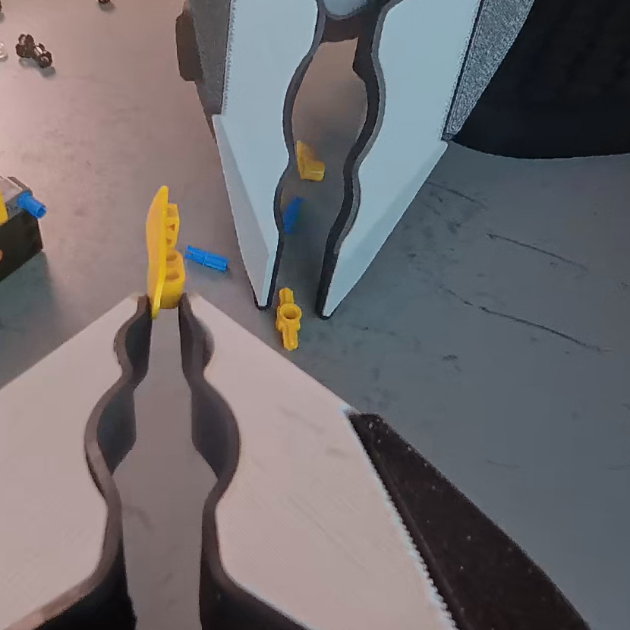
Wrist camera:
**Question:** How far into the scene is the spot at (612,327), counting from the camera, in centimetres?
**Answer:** 25.1 centimetres, roughly.

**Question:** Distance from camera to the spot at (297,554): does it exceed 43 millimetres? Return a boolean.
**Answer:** True

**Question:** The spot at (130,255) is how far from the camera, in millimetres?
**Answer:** The camera is 218 millimetres from the spot at (130,255).

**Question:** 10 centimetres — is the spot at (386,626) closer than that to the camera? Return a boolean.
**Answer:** True

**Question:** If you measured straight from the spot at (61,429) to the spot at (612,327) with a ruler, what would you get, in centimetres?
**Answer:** Roughly 21.8 centimetres.

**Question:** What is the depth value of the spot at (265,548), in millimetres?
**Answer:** Maybe 74 millimetres.

